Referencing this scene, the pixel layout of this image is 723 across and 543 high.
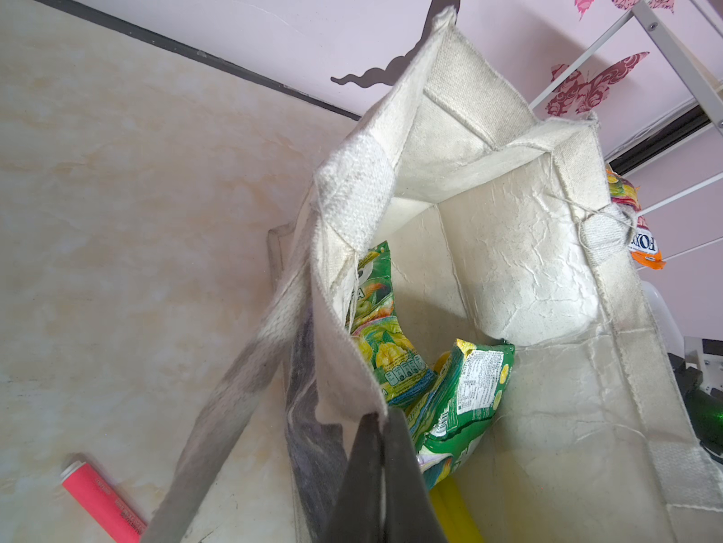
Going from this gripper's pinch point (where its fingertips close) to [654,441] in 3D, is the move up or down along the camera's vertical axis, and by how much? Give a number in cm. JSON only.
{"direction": "down", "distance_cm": 6.3}

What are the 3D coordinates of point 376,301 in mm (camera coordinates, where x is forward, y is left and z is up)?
(270, -15, -24)

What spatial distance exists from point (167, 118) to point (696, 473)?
57.9 centimetres

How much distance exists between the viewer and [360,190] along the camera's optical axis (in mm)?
120

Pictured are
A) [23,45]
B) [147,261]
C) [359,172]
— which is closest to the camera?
[359,172]

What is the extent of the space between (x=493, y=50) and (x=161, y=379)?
2.090 ft

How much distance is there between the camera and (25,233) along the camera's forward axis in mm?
286

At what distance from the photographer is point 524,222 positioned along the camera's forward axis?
0.830 ft

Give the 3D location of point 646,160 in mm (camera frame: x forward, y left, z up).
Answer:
(683, -692, 250)

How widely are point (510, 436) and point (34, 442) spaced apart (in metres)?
0.381

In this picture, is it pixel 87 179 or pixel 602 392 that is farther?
pixel 87 179

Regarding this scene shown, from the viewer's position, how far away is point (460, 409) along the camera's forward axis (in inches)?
9.52

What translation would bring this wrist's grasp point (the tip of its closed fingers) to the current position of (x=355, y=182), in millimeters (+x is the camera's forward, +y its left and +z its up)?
(22, 7, 80)

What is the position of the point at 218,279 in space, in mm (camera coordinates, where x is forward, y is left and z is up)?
(341, 154, -7)

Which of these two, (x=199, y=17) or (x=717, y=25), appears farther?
(x=717, y=25)

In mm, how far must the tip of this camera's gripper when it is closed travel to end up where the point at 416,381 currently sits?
158

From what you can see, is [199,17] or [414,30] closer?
[199,17]

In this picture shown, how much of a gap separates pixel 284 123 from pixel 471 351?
401 mm

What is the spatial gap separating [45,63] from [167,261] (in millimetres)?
251

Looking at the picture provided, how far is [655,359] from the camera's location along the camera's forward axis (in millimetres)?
213

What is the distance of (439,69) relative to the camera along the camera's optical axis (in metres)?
0.149

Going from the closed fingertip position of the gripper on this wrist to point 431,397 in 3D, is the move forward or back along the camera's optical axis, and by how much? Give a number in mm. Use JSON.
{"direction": "forward", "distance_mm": 139}

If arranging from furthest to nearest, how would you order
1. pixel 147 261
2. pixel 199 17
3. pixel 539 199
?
1. pixel 199 17
2. pixel 147 261
3. pixel 539 199

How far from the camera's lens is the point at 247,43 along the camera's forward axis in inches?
17.97

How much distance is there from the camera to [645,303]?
0.221m

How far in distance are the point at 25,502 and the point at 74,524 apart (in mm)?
34

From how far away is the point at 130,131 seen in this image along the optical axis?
14.08 inches
